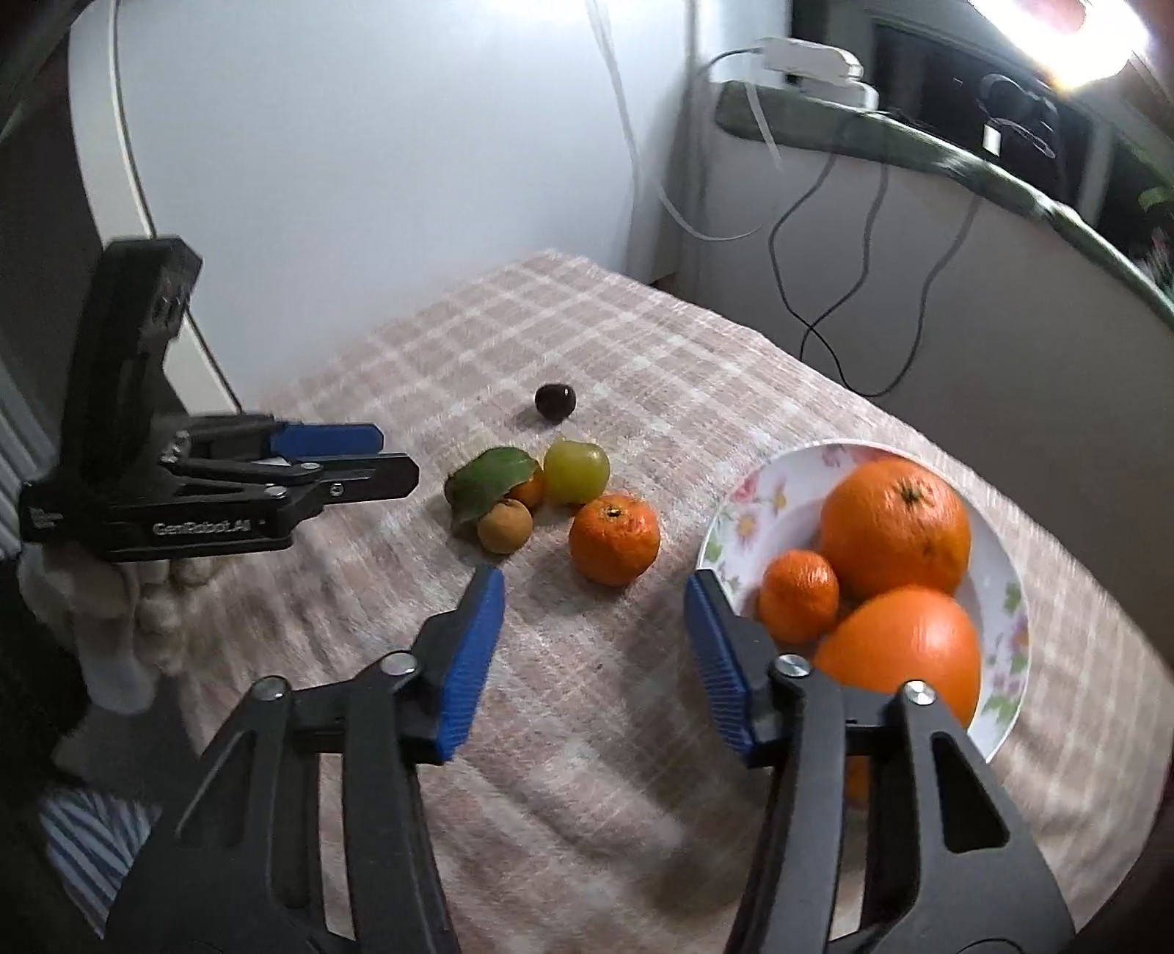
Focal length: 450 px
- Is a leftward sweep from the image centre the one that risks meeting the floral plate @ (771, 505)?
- No
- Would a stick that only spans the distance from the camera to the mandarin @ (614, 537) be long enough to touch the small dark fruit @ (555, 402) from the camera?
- No
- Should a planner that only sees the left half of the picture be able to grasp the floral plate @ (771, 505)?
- No
